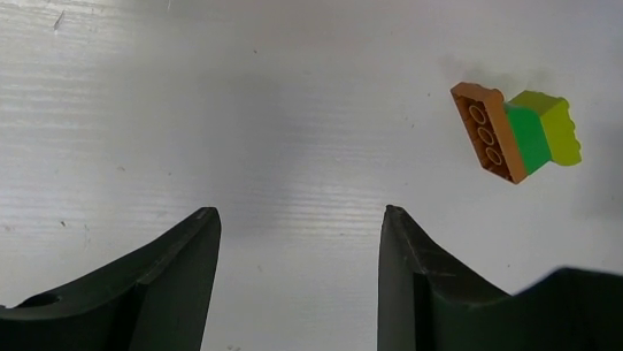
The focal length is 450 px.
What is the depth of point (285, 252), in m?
0.277
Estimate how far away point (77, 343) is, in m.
0.060
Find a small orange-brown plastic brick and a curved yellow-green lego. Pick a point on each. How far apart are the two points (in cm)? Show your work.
Small orange-brown plastic brick: pixel (481, 108), depth ≈ 25.8 cm
Curved yellow-green lego: pixel (553, 108), depth ≈ 26.2 cm
Gap in the image plane ≈ 4.4 cm
Depth gap = 26.2 - 25.8 = 0.4 cm
Total distance = √(gap in the image plane² + depth gap²) = √(4.4² + 0.4²) = 4.4 cm
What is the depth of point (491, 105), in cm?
24.9
